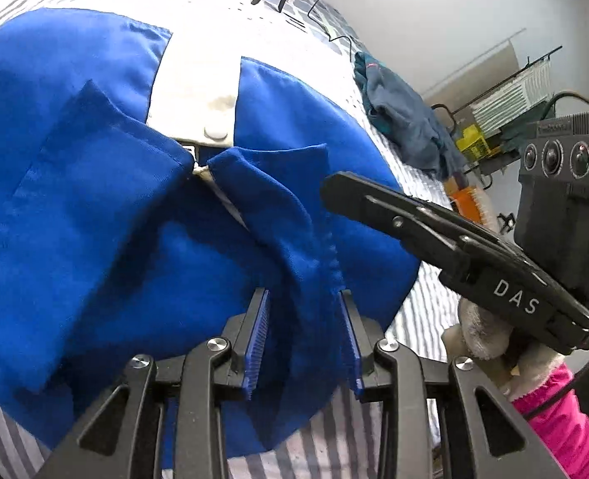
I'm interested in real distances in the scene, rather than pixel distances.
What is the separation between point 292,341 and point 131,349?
77mm

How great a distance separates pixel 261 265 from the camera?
0.413ft

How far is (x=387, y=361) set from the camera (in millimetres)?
72

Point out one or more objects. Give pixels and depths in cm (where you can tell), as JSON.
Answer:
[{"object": "striped bed cover", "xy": [329, 460]}, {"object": "dark teal garment", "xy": [404, 122], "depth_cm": 39.4}]

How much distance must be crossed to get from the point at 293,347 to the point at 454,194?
1.95 meters

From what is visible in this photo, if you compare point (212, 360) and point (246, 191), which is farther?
point (246, 191)

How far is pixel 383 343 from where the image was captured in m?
0.08

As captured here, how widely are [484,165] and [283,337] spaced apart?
2832 millimetres

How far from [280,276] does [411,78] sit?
220.7cm

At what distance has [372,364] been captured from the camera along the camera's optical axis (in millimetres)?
73

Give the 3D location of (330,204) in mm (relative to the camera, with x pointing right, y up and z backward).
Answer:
(17, 17, -122)

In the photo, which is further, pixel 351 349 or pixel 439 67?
pixel 439 67

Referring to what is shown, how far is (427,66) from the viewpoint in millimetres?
1500

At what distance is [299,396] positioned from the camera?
125mm

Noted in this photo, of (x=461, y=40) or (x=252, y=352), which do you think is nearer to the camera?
(x=252, y=352)

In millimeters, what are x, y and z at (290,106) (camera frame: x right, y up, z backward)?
(-3, 94, -164)

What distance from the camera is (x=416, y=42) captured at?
50.47 inches

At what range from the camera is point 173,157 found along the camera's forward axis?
9.8 cm
